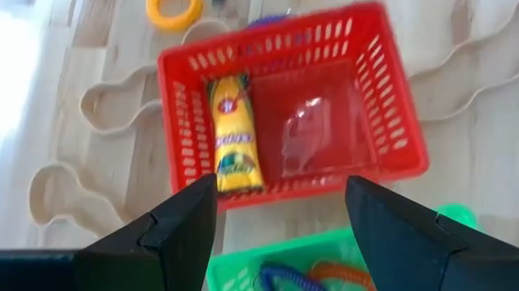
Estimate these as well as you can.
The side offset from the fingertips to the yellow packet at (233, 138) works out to 0.024 m left.
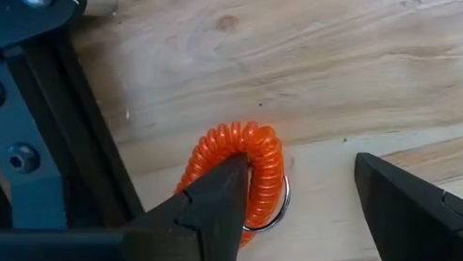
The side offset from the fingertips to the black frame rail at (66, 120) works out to 0.073 m left.
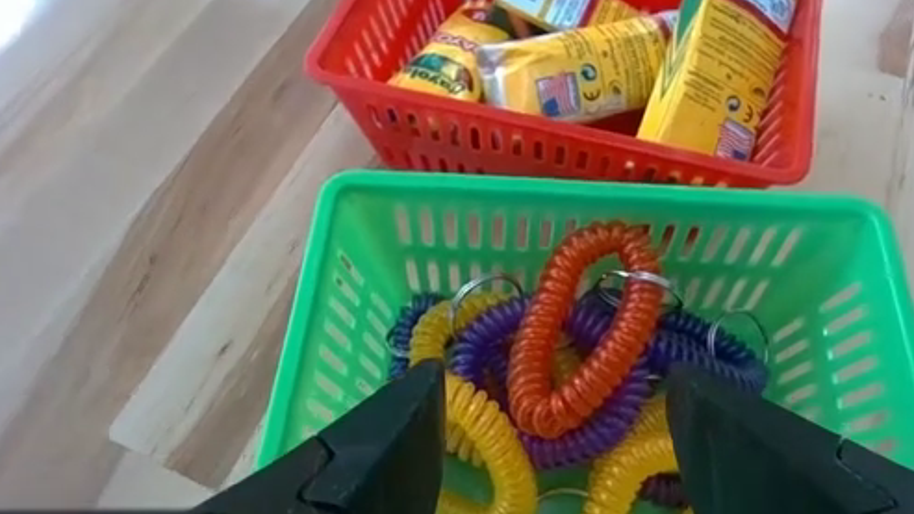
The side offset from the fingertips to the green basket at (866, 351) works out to 0.085 m right.
